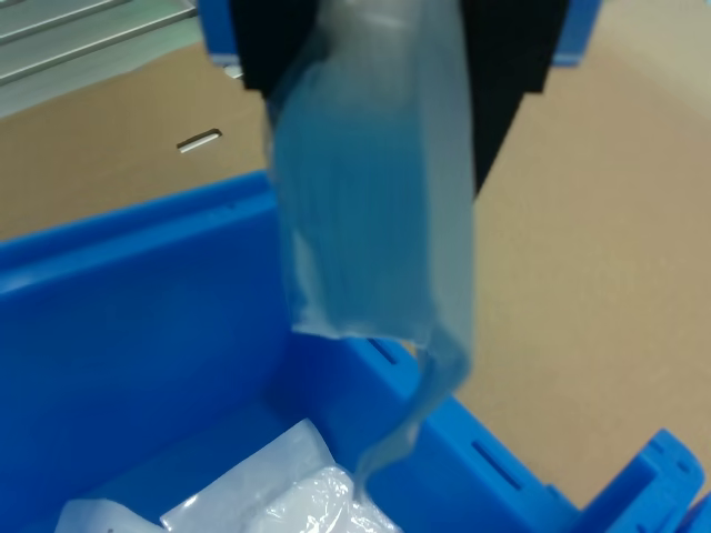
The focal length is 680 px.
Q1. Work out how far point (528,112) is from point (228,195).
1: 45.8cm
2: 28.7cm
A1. 2: 28.7cm

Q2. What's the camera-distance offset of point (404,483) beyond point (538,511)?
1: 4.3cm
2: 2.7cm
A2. 1: 4.3cm

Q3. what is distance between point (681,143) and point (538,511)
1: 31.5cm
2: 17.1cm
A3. 1: 31.5cm

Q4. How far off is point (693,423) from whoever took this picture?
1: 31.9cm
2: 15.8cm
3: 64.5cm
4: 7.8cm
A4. 1: 31.9cm

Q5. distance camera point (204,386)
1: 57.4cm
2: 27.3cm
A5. 2: 27.3cm

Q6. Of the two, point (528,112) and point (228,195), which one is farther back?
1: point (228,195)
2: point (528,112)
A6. 2: point (528,112)

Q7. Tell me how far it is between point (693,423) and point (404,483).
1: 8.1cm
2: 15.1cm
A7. 2: 15.1cm

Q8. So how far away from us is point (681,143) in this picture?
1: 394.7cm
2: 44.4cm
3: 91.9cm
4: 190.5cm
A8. 2: 44.4cm

